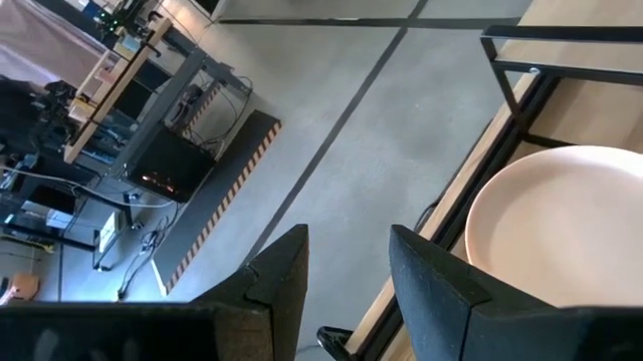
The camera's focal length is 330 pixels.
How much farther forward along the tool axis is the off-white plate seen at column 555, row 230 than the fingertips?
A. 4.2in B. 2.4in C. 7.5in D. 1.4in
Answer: C
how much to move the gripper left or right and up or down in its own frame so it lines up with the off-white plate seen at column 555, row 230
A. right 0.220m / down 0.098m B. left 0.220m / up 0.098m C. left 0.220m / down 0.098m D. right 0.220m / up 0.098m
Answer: A
